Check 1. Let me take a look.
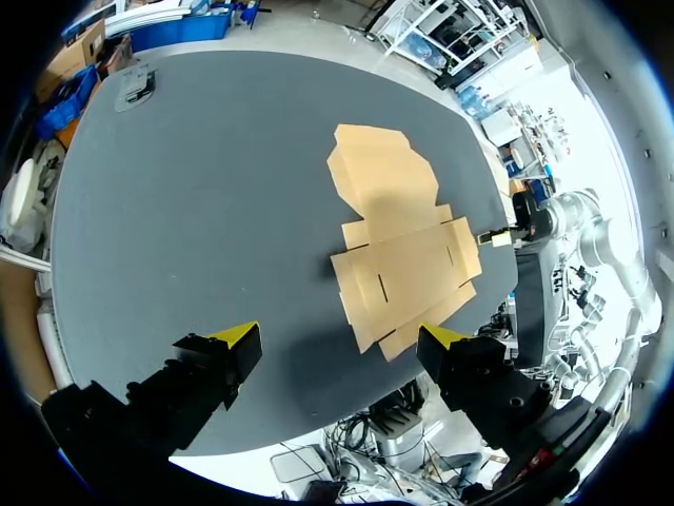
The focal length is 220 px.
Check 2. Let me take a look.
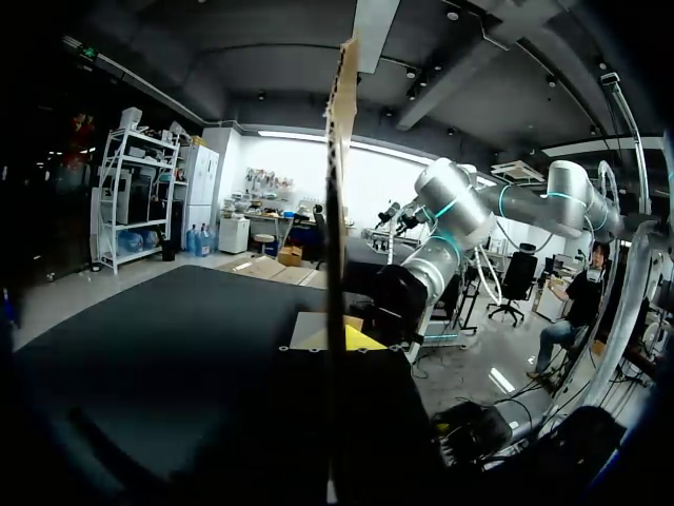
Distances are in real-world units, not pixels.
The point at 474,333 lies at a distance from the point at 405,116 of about 3566 millimeters.
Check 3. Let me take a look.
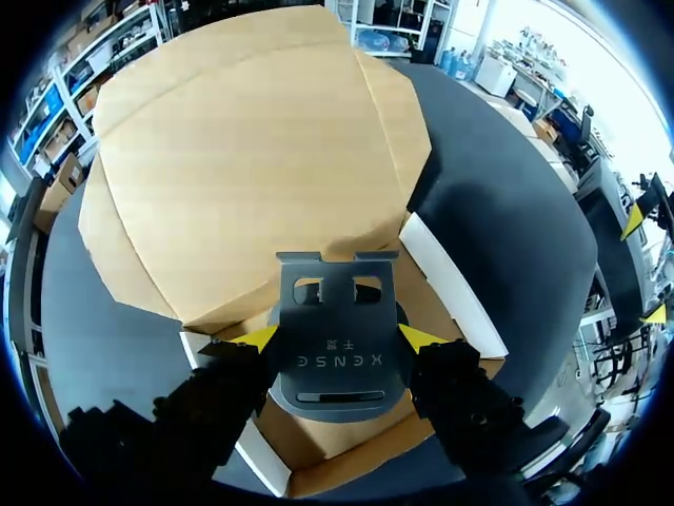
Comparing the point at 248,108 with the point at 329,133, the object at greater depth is the point at 329,133.
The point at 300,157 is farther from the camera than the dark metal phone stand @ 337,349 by 38 millimeters.
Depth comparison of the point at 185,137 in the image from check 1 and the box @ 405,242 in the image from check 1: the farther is the box @ 405,242 in the image from check 1.
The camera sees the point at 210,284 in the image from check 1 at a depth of 223 millimeters.
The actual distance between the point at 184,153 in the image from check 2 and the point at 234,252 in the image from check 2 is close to 2089 millimeters.
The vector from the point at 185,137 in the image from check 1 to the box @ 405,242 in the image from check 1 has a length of 386 millimeters.
